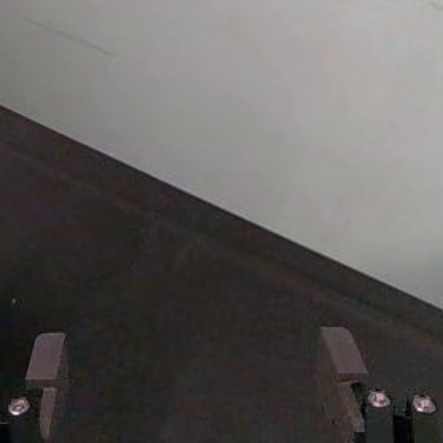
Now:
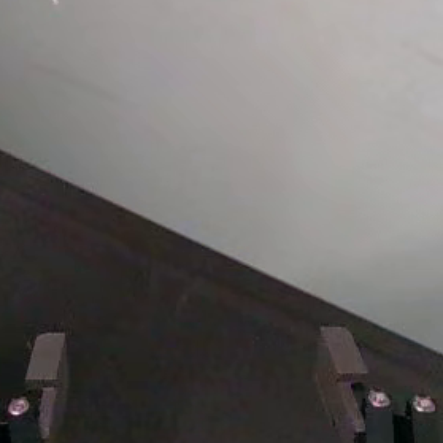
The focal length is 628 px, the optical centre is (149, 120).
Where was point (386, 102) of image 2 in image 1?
[395, 58]
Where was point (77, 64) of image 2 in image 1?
[72, 18]
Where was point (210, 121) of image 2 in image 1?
[211, 78]
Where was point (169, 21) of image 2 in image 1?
out of view
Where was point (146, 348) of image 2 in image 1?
[141, 306]
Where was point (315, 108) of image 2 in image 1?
[320, 65]
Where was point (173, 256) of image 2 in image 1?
[171, 211]
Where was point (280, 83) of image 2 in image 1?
[284, 38]
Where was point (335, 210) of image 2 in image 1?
[339, 171]
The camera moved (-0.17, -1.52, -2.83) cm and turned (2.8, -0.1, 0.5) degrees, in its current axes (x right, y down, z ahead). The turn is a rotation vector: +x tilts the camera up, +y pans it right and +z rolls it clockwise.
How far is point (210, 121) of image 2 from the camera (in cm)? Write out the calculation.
Match in image 1: (211, 78)
Lens distortion: small
Corrected for the turn = (211, 78) rotated by (-2.8, 0.1, -0.5) degrees = (212, 108)
Disparity in y = 108 - 121 = -13 px
Pixels from centre = 108 - 120 = -12 px
Depth = (focal length * move down - pixels from centre * move ahead) / disparity = (628 * (-1.52) - (-12) * (-2.83)) / (-13) = (-954.56 - 33.96) / (-13) = -988.52 / (-13) = 76.0 cm
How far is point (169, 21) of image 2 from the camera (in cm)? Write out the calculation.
Match in image 1: out of view, so can't triangulate
Depth ≈ 72.8 cm
